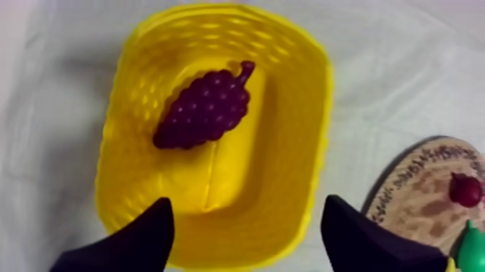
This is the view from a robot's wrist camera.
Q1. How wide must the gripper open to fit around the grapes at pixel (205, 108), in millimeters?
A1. 61 millimeters.

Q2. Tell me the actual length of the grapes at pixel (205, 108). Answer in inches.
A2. 5.0 inches.

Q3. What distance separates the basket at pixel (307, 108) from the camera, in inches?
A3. 10.4 inches.

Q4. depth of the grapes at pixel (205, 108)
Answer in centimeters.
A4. 27.7 centimeters.

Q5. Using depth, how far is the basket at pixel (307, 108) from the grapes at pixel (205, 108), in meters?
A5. 0.100 meters.

